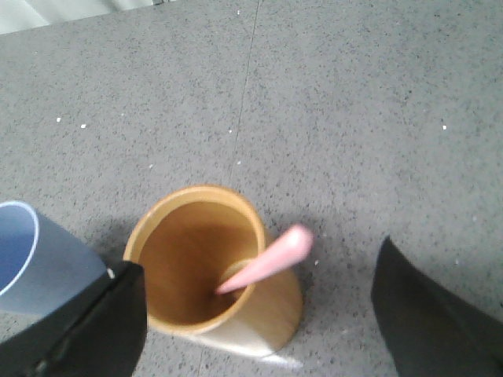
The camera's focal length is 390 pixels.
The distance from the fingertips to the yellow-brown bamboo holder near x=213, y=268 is 7 inches.
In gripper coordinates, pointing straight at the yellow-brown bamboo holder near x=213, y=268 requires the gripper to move down.
